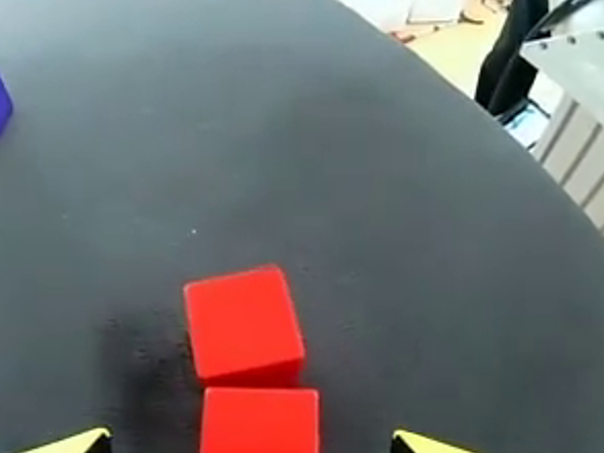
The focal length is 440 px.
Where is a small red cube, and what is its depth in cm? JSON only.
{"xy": [258, 431], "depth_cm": 10.9}
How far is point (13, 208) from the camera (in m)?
0.189
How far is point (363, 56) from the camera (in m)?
0.248
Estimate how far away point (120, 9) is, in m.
0.293
